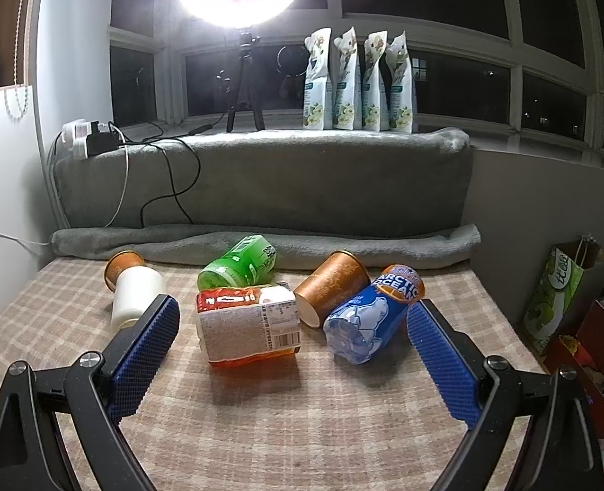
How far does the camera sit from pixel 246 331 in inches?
10.17

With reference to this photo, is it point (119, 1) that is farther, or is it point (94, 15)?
point (119, 1)

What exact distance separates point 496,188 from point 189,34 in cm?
125.0

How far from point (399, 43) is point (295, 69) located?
0.69 metres

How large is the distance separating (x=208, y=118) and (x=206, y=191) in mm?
850

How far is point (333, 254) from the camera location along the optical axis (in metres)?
0.37

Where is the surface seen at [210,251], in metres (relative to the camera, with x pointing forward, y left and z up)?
(0.462, 0.148, -0.011)

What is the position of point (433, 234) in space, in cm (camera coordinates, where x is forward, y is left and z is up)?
(47.6, -23.1, 1.6)

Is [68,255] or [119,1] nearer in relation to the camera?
[68,255]

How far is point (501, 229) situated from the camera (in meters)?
0.48

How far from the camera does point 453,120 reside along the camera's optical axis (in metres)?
1.09

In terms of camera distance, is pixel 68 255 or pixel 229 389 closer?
pixel 229 389

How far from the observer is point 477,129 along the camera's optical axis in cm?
108.7

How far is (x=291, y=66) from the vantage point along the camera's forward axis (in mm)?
1058

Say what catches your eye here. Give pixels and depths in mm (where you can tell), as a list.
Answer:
- green bottle (242, 263): 378 mm
- blue bottle (372, 317): 273 mm
- orange-label bottle (249, 329): 260 mm
- grey rolled blanket (352, 249)

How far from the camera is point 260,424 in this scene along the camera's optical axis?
229mm

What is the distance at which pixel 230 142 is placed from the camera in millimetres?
436

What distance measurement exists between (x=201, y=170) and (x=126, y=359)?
1.399ft
